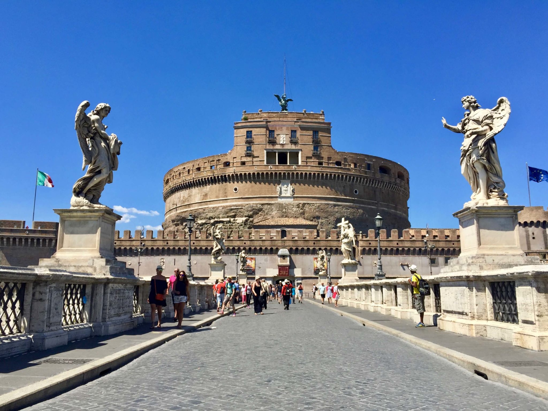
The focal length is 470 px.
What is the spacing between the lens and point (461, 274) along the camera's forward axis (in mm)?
7555

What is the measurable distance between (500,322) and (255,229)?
1888 inches

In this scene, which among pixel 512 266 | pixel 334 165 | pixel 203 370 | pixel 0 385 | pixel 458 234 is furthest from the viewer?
pixel 334 165

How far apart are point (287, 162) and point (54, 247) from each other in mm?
31488

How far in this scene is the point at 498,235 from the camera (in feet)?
25.6

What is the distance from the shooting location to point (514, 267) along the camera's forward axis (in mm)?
6660

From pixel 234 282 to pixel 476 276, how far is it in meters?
13.5

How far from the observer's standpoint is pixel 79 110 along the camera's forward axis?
8.09 metres

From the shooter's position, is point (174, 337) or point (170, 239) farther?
point (170, 239)

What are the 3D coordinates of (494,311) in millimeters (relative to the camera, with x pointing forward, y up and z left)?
(7262, -1618, -3385)

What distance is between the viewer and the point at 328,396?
407 centimetres

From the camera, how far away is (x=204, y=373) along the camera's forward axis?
5.14 metres

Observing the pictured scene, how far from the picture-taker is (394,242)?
173 feet

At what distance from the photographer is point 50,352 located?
225 inches

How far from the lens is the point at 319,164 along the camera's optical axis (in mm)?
64562

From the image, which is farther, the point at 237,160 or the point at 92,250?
the point at 237,160

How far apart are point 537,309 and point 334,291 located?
18987 millimetres

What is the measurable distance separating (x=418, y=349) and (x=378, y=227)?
1329 cm

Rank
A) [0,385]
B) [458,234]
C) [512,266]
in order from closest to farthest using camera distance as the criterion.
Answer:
[0,385] → [512,266] → [458,234]

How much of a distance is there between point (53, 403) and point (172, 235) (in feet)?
169

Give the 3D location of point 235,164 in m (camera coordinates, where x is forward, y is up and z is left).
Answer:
(65.00, 5.63, 5.27)

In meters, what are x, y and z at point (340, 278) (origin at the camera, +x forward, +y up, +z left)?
(50.84, -7.80, -7.13)

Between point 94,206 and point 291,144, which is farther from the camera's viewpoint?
point 291,144
